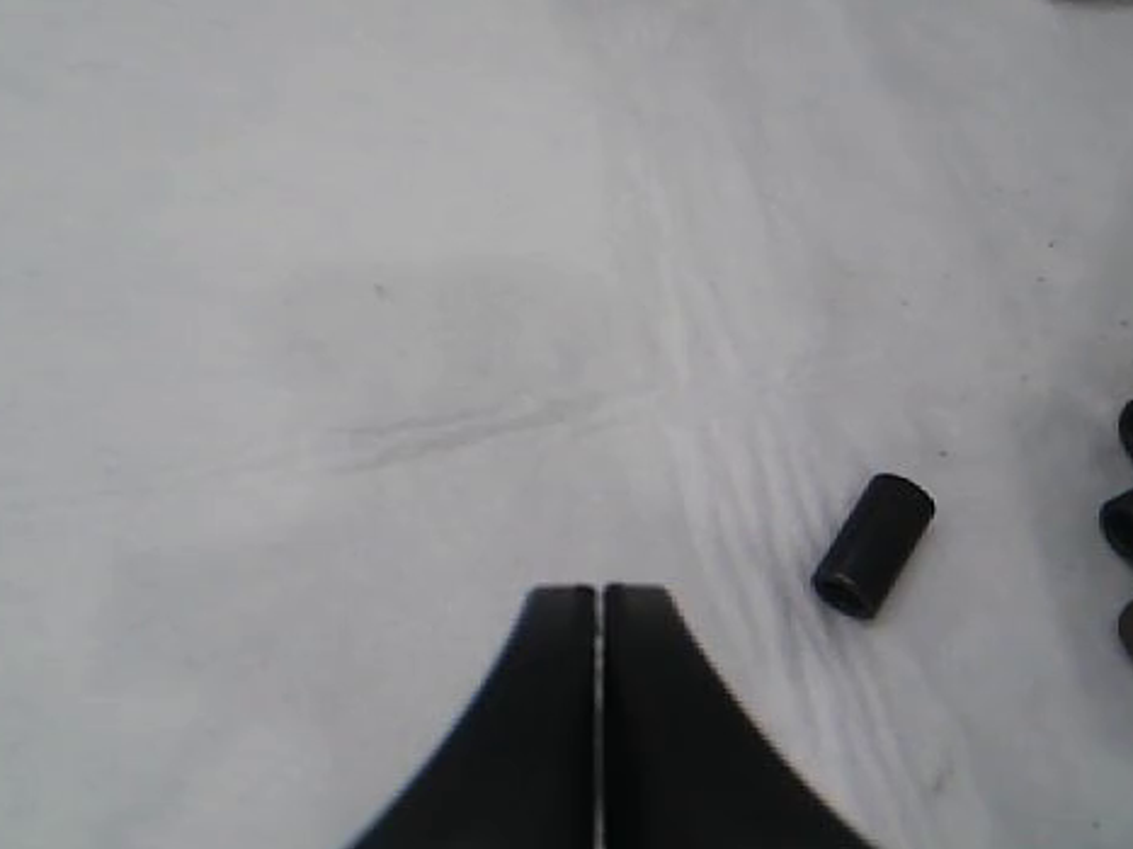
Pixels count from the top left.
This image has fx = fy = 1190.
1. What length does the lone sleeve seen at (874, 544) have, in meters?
Approximately 0.036 m
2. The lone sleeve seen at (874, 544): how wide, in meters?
Approximately 0.017 m
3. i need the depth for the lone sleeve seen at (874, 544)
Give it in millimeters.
Approximately 291 mm
